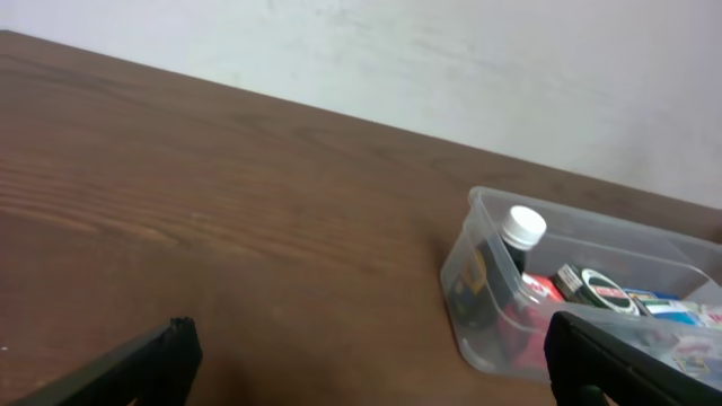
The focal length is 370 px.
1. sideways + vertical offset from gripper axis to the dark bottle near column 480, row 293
right by 0.092 meters and down by 0.116 meters
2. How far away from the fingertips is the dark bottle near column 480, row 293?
roughly 0.214 meters
